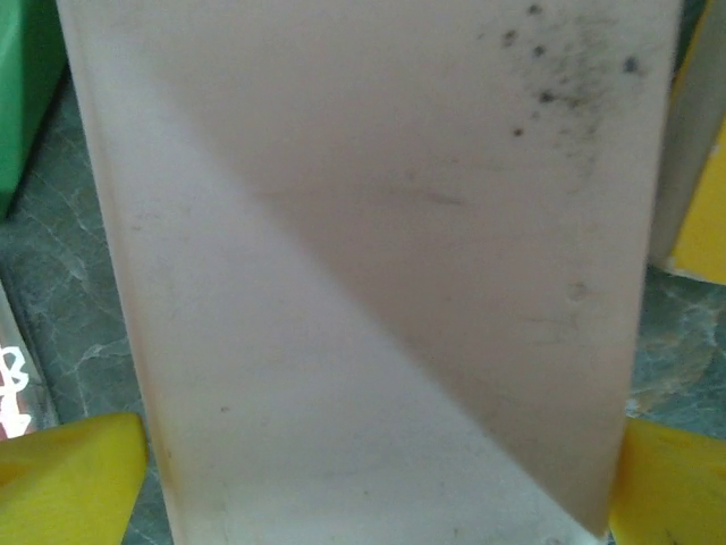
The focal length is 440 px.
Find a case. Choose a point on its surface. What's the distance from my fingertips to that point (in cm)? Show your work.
Where the fingertips would meet: pixel (369, 435), depth ≈ 9.3 cm
Case: pixel (374, 261), depth ≈ 7.1 cm
Ahead = object depth - fingertip depth = 7.1 - 9.3 = -2.2 cm
Right of the fingertips ≈ 0.1 cm
Down from the fingertips ≈ -3.6 cm
Distance = √(ahead² + right² + down²) = √((-2.2)² + 0.1² + (-3.6)²) = 4.2 cm
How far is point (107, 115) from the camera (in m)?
0.07
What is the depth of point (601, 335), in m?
0.07
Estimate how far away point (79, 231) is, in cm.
10.5
